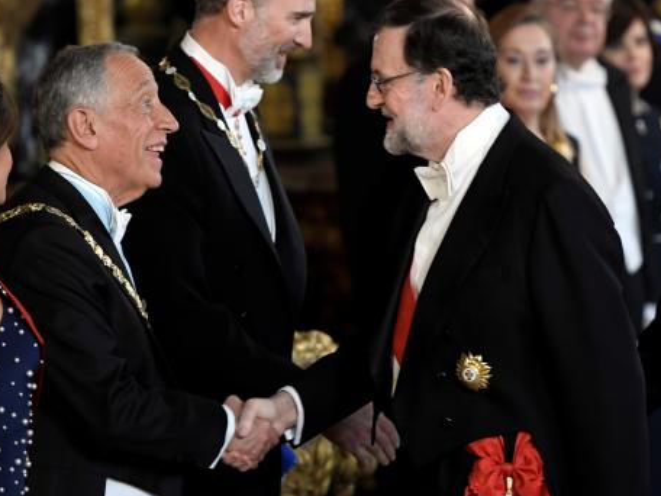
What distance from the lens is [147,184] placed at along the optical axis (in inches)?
274

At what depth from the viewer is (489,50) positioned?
22.4 ft

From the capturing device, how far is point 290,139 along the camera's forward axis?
16317 mm

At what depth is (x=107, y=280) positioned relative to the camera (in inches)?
262

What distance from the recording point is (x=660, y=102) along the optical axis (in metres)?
11.4

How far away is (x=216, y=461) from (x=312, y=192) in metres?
7.27

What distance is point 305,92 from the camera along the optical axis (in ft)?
53.8

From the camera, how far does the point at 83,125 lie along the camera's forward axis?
6860mm

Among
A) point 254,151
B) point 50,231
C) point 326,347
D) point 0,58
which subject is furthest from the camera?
point 0,58

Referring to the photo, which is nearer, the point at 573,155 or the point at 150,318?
the point at 150,318

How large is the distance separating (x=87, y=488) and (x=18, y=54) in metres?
6.11

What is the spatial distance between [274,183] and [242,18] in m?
0.46

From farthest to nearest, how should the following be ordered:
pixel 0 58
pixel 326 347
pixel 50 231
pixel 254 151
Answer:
pixel 0 58
pixel 326 347
pixel 254 151
pixel 50 231

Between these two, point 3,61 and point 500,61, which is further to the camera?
point 3,61

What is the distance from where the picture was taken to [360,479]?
985cm

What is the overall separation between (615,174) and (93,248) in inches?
149

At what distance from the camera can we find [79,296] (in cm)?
653

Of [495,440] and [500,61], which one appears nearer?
[495,440]

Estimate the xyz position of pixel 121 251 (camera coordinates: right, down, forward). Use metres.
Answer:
(-0.39, 0.01, 6.90)

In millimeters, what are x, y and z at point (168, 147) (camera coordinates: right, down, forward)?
(-329, -205, 7589)

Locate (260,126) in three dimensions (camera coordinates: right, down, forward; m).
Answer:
(-0.16, -0.27, 8.30)

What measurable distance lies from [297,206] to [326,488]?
5.17 meters

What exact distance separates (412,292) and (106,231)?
59 centimetres
